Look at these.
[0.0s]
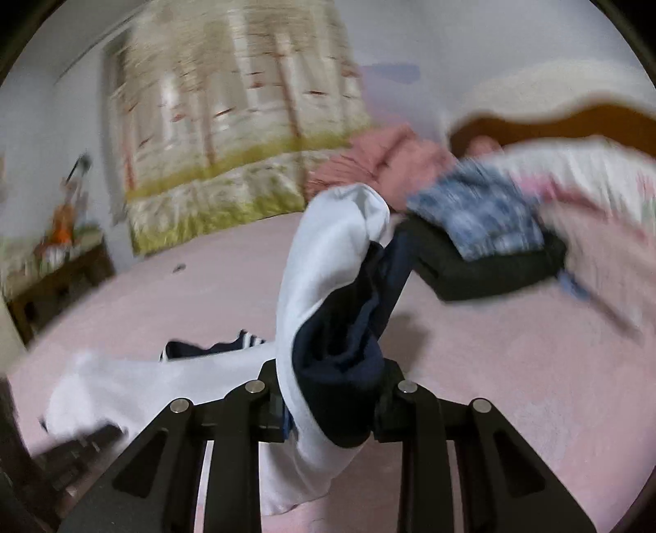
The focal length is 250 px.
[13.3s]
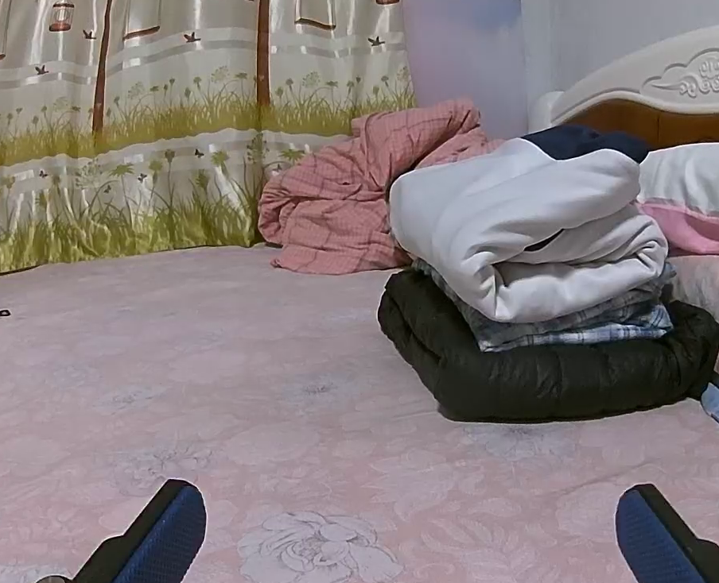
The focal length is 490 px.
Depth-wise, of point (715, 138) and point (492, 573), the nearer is point (492, 573).
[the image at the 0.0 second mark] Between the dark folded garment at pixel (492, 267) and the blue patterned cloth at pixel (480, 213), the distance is 79 millimeters.
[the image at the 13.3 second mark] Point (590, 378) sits 318 millimeters from the camera.
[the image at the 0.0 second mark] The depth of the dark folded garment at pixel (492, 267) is 304 millimeters.
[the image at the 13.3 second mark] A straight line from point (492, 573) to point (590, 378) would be 180 millimeters long.
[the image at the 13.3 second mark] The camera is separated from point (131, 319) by 678 millimeters.
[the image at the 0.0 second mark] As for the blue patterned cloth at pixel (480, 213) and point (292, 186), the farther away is point (292, 186).
